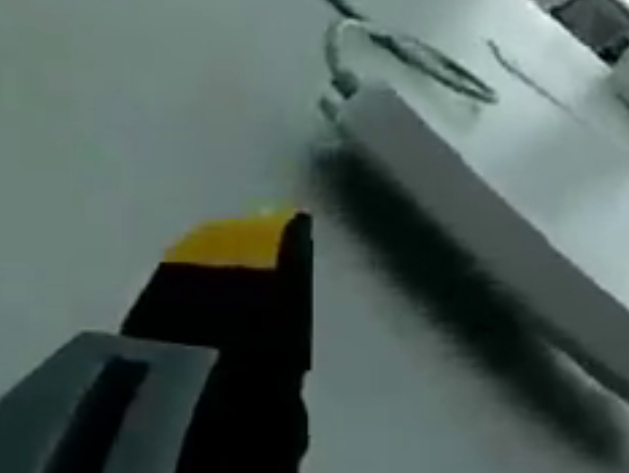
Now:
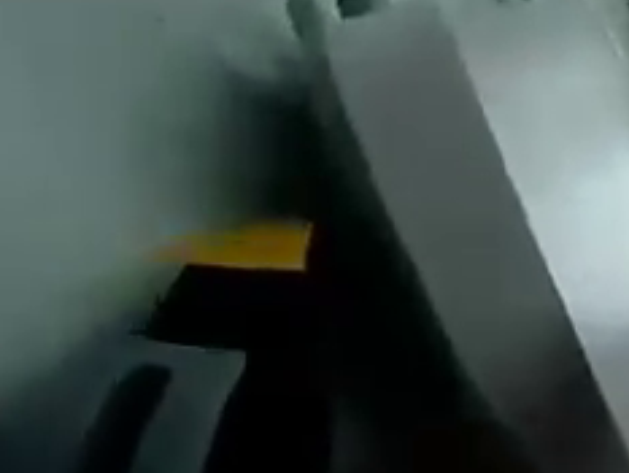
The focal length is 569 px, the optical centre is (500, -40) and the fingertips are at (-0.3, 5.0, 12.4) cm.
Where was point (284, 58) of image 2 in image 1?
[325, 133]
